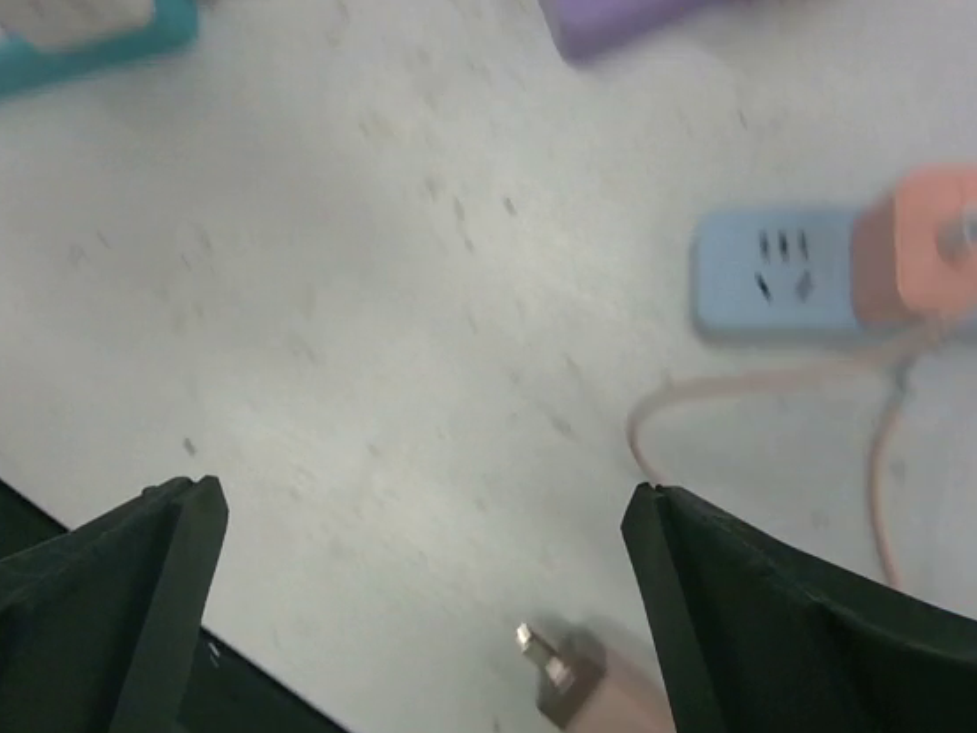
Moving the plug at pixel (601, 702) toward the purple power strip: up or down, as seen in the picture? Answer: Up
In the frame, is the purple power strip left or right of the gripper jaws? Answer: Right
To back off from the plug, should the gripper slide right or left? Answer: Left
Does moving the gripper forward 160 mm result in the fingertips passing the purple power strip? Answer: No
